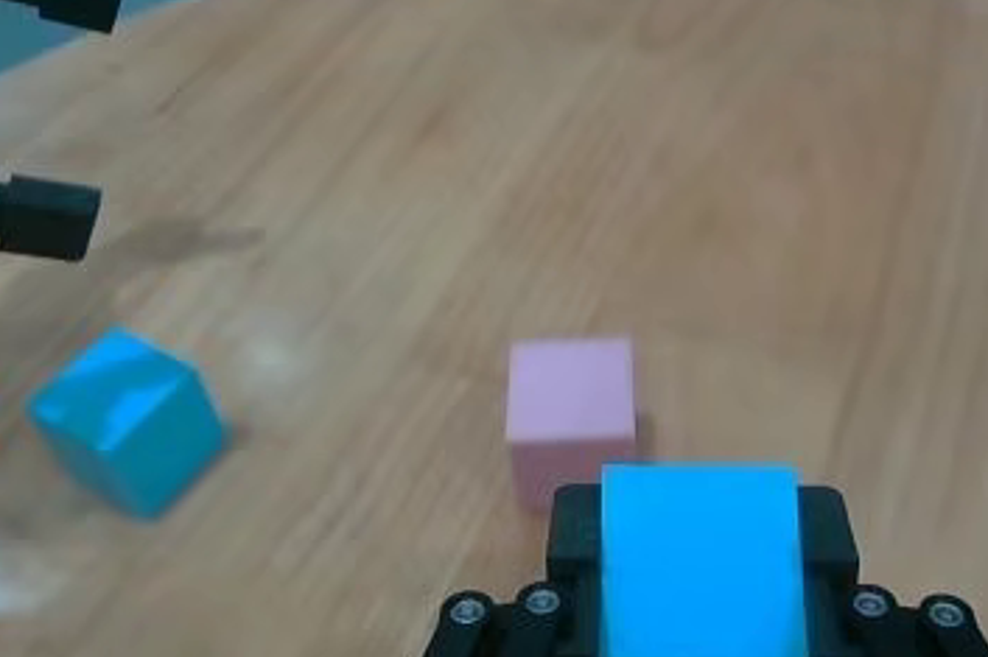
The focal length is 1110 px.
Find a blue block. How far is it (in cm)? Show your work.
Pixel: (130, 420)
Edges: (74, 363), (191, 480)
Apparent size = sqrt((191 - 74)^2 + (480 - 363)^2) = 165 px
Real size ≈ 4.1 cm
Depth = focal length * real size / apparent size = 1110 * 4.1 / 165 = 27.6 cm
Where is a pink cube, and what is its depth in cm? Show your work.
Pixel: (572, 395)
Edges: (507, 427), (633, 421)
Apparent size = sqrt((633 - 507)^2 + (427 - 421)^2) = 126 px
Real size ≈ 2.9 cm
Depth = focal length * real size / apparent size = 1110 * 2.9 / 126 = 25.5 cm
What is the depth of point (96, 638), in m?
0.255
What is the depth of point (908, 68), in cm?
40.7
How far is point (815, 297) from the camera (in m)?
0.325
